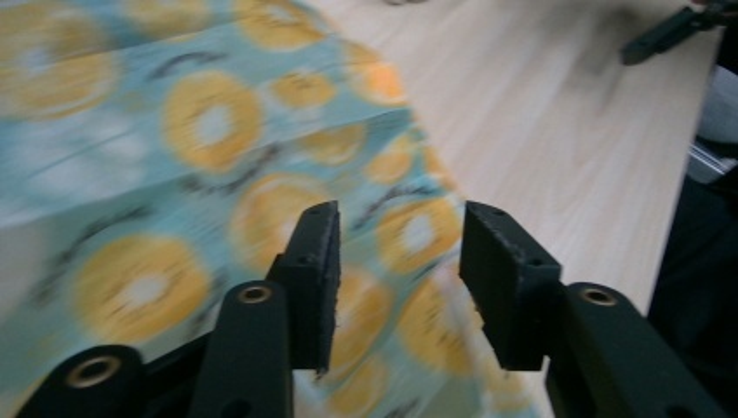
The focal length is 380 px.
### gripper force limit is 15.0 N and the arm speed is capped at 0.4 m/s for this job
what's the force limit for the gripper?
15.0 N

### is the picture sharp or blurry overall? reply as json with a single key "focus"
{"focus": "blurry"}

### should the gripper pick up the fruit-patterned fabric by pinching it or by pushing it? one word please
pinching

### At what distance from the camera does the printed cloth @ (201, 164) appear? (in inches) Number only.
7.0

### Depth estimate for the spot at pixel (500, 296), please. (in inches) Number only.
3.2

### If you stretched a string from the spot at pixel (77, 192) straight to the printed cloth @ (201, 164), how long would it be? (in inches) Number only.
2.0

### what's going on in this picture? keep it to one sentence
a black two-fingered gripper is held open over a light blue cloth with yellow fruit slices on it, lying on a pale wood-look table.

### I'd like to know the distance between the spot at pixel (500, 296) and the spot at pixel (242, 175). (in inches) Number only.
5.4

